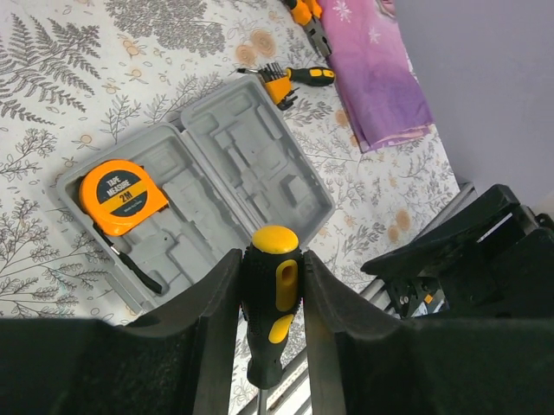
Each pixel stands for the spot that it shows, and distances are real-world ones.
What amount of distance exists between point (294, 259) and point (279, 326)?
1.24 inches

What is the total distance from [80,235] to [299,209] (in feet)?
0.79

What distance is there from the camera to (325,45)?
0.50 meters

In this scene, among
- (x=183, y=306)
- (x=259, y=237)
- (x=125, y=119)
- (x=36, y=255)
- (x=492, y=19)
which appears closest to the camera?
(x=183, y=306)

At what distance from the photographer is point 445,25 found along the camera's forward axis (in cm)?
65.5

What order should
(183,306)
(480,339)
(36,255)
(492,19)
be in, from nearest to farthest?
(480,339)
(183,306)
(36,255)
(492,19)

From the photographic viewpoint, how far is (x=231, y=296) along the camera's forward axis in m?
0.10

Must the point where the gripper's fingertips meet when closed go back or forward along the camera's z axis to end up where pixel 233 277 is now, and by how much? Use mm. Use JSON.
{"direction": "back", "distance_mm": 40}

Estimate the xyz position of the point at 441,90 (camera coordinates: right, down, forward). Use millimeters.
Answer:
(343, -258, 708)

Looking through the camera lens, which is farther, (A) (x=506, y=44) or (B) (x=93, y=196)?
(A) (x=506, y=44)

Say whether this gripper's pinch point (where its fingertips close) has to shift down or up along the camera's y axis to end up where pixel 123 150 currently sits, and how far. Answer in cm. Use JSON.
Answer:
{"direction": "up", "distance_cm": 7.2}

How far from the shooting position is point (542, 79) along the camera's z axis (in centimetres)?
59.7

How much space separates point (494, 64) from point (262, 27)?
469 millimetres

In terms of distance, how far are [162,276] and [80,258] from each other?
0.07 m

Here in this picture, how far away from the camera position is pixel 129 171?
0.29 metres

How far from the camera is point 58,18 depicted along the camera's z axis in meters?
0.30

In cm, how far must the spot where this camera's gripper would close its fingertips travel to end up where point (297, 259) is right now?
2.2

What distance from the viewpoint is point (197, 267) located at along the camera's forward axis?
32.0cm

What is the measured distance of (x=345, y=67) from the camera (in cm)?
50.6

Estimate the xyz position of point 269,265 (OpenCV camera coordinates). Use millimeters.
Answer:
(-4, 20, 125)

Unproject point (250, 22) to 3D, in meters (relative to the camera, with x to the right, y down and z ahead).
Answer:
(-0.037, -0.247, 0.437)

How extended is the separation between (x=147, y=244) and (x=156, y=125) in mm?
110

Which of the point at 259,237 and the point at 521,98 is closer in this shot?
the point at 259,237

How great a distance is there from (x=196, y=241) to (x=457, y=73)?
2.109 ft

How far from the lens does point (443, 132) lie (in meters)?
0.74

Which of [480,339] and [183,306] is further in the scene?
[183,306]

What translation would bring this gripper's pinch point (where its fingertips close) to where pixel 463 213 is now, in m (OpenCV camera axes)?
(0.146, -0.018, 0.108)
